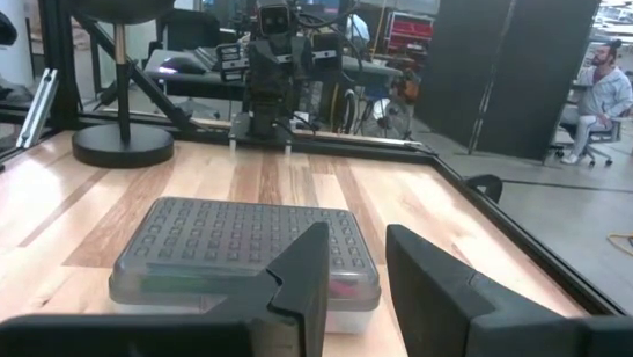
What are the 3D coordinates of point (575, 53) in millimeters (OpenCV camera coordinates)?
(2498, -1200, 3536)

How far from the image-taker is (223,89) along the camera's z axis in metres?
1.086

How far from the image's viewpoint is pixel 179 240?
1.036 ft

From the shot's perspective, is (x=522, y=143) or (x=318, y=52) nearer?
(x=318, y=52)

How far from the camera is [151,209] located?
35.7 centimetres

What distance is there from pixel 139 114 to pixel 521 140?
4056 mm

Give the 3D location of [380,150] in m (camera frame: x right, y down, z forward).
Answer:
(0.138, -0.062, 0.814)

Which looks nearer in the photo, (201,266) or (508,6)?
(201,266)

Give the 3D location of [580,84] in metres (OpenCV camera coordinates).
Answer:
(2.850, -1.020, 3.969)

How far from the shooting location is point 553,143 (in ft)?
14.012

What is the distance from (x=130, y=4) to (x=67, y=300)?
1.297 ft

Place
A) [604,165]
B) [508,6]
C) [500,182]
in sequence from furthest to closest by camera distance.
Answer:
[604,165] > [508,6] > [500,182]

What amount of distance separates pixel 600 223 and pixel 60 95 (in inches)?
139.93

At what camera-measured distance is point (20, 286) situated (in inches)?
12.83

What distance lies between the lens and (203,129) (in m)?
0.755

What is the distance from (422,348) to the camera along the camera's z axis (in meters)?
0.079

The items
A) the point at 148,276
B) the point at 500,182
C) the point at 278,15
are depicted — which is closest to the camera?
the point at 148,276

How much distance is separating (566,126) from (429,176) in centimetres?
437.5

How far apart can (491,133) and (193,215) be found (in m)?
4.132

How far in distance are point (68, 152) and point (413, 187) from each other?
582 millimetres

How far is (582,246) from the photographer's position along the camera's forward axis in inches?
99.67

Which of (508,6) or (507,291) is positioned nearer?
(507,291)

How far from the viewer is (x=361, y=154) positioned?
795 mm
